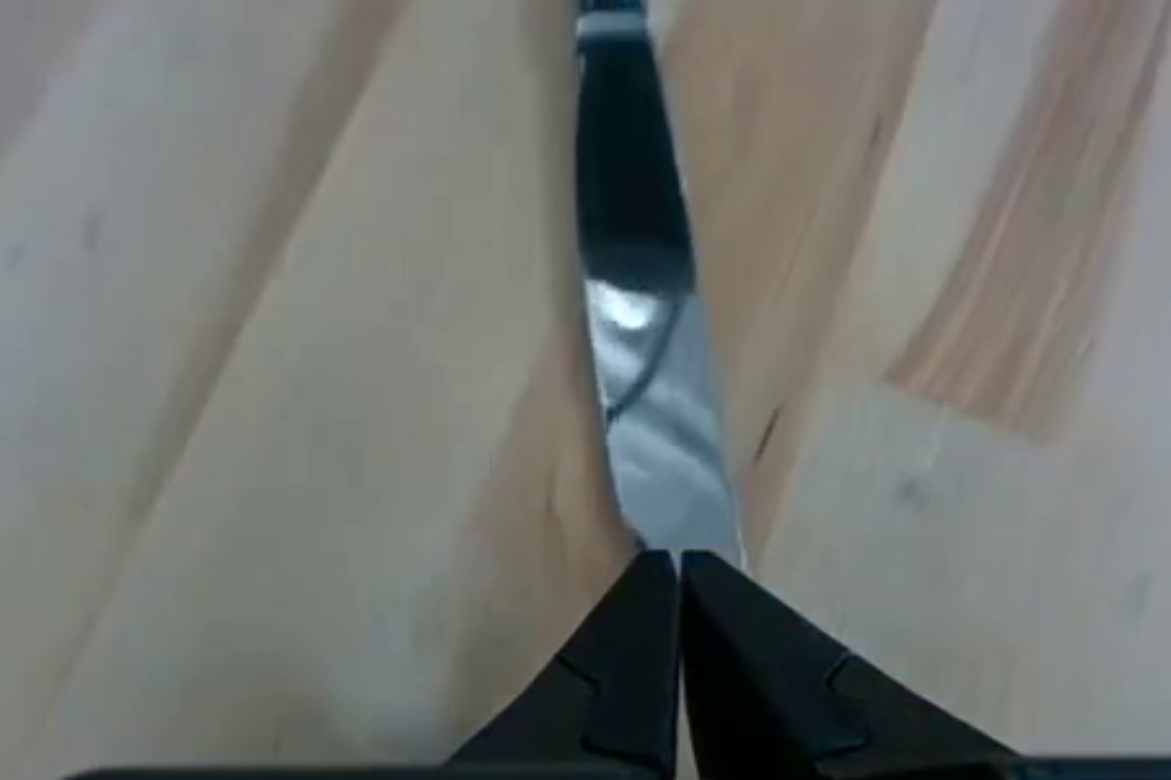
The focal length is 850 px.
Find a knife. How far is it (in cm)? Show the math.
Position in the image: (648, 317)
Endpoints: (584, 289), (696, 271)
Apparent size = sqrt((696 - 584)^2 + (289 - 271)^2) = 113 px
Real size: about 1.8 cm
Depth = focal length * real size / apparent size = 850 * 1.8 / 113 = 13.5 cm
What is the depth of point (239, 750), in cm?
11.6
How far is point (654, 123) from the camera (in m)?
0.140
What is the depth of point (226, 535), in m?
0.122
